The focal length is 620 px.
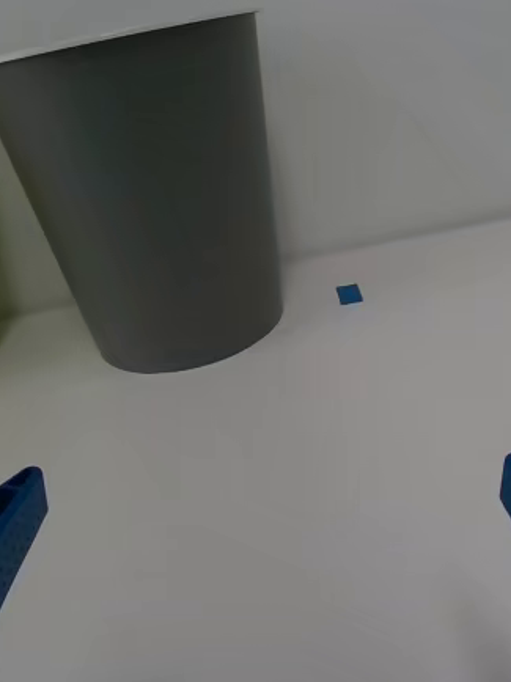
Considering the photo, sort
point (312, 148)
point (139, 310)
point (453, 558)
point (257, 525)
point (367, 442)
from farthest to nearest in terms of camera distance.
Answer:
point (312, 148)
point (139, 310)
point (367, 442)
point (257, 525)
point (453, 558)

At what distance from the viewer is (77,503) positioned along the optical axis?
0.346 m

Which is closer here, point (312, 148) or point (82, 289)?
point (82, 289)

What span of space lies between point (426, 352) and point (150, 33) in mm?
262

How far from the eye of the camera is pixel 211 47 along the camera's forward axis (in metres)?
0.360

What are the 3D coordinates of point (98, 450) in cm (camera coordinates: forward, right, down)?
(38.8, -9.7, 6.7)

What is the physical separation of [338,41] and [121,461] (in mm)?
393

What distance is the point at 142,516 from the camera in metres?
0.326

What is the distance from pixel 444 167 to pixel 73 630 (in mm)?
497

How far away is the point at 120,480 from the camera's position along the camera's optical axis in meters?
0.357

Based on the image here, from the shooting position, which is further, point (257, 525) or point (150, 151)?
point (150, 151)

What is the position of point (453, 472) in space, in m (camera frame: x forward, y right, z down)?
(0.309, 0.099, 0.065)

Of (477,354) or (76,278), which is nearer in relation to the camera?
(477,354)

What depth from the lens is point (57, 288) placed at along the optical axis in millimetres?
617

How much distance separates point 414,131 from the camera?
562 millimetres

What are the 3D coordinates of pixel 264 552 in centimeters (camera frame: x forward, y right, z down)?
(28.9, 0.5, 9.6)

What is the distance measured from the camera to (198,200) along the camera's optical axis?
398mm

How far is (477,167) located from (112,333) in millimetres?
380

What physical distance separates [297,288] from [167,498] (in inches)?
10.51

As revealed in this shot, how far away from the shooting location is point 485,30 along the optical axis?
0.519m

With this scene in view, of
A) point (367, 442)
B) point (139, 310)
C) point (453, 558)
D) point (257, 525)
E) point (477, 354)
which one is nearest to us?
point (453, 558)

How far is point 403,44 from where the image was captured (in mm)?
522

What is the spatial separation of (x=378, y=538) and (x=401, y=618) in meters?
0.042
